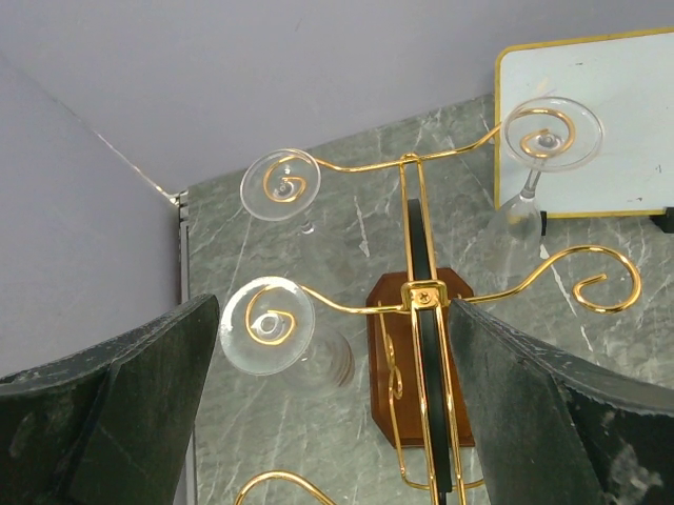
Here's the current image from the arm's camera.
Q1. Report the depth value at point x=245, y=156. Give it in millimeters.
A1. The camera is 681 millimeters from point x=245, y=156.

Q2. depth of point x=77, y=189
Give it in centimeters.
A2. 50.5 centimeters, roughly.

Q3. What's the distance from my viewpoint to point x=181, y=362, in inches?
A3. The camera is 4.6 inches from point x=181, y=362.

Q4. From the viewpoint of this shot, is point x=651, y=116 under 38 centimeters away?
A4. no

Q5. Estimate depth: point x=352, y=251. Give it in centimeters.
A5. It's 59.4 centimeters away.

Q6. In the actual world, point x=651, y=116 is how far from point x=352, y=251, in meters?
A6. approx 0.398 meters

